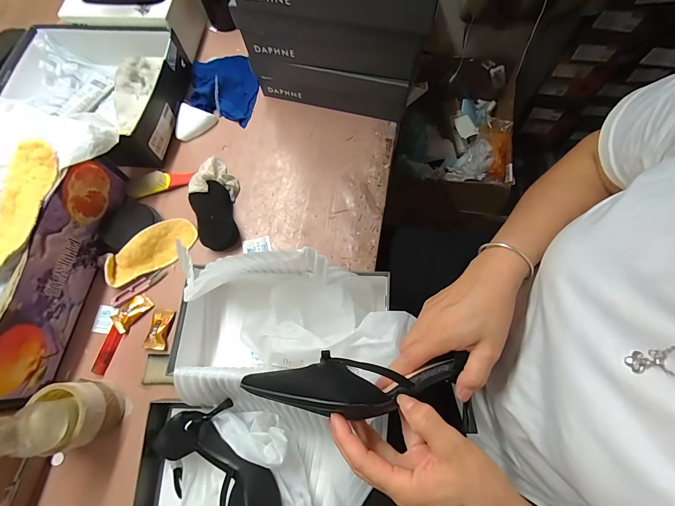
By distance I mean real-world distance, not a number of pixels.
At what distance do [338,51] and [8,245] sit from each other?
0.553 m

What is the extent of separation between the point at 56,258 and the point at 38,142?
0.557ft

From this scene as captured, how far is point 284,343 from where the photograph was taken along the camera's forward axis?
1.343 ft

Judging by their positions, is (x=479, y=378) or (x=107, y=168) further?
(x=107, y=168)

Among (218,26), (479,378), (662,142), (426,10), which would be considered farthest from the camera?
(218,26)

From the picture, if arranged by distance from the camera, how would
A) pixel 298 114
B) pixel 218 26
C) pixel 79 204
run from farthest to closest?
pixel 218 26 > pixel 298 114 > pixel 79 204

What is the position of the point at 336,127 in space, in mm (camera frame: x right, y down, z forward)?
(-2, -248, 650)

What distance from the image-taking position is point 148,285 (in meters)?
0.570

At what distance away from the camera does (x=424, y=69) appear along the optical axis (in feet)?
3.441

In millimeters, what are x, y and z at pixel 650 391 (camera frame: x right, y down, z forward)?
(190, 84, 199)

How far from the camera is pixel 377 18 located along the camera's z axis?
0.453 meters

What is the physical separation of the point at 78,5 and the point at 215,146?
1.185ft

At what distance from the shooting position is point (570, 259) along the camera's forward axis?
0.863ft

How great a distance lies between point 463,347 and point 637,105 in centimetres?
25.4

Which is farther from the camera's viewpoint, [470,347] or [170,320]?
[170,320]

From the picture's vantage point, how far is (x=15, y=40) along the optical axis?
25.54 inches

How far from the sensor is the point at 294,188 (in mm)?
613

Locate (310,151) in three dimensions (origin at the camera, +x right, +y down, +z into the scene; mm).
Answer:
(-53, -196, 635)

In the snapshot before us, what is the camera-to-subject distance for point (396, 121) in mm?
653

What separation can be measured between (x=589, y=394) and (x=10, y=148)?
2.421 ft

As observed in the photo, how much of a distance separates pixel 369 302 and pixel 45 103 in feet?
2.452

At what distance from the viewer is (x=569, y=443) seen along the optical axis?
0.241 metres
